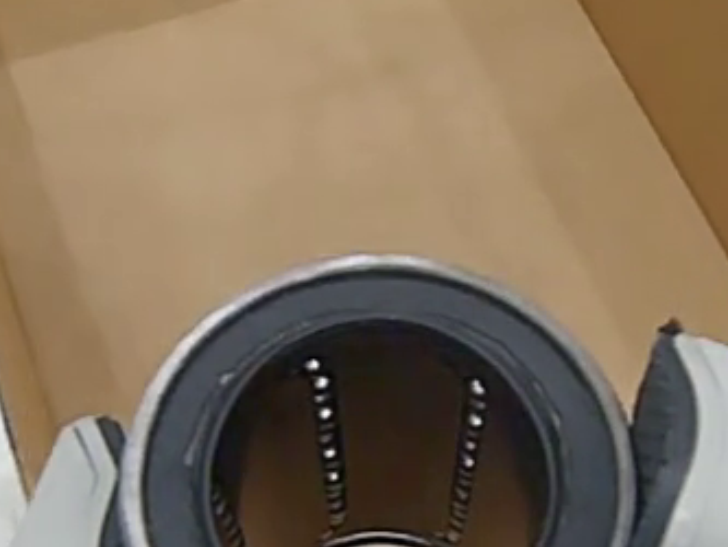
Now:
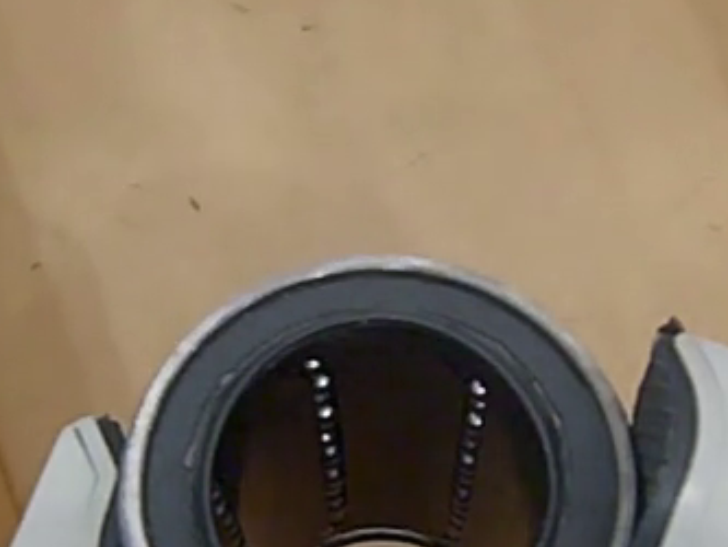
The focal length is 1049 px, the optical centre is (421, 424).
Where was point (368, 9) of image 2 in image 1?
hidden
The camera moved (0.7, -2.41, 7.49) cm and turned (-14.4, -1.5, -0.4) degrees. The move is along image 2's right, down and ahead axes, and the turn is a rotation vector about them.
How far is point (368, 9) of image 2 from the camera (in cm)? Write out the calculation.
In image 1: hidden, so can't triangulate
Depth by eye ≈ 20.7 cm
